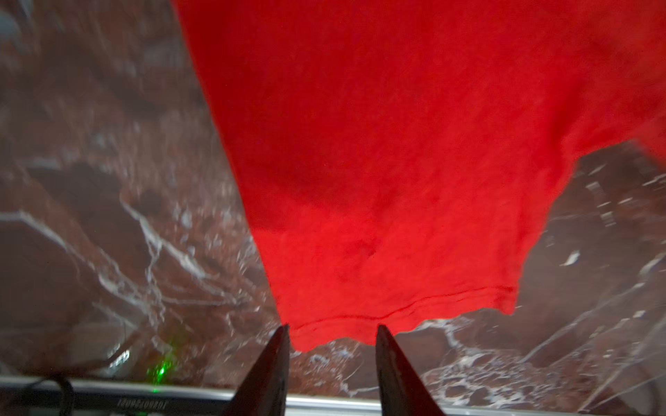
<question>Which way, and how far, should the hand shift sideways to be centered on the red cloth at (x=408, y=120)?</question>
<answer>right: 1.5 in</answer>
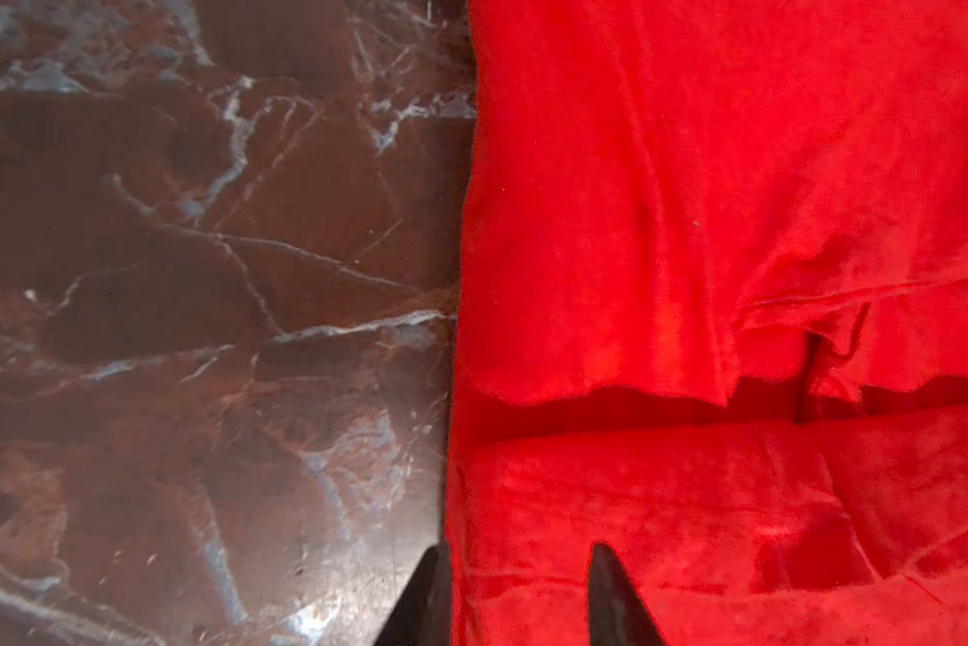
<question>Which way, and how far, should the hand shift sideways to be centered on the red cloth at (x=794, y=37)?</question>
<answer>right: 3.5 in</answer>
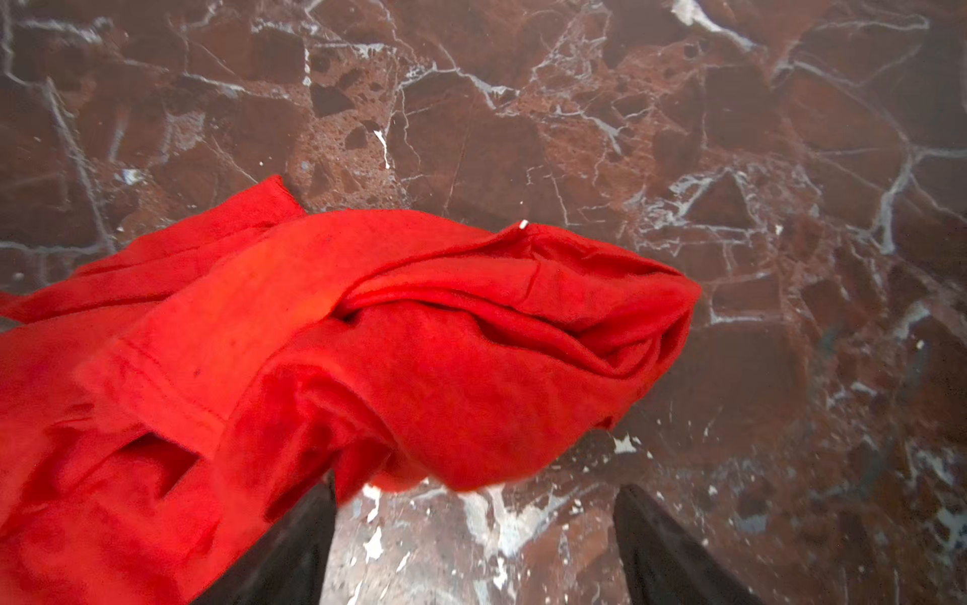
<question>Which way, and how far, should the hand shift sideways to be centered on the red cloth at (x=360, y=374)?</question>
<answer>left: 1.3 in</answer>
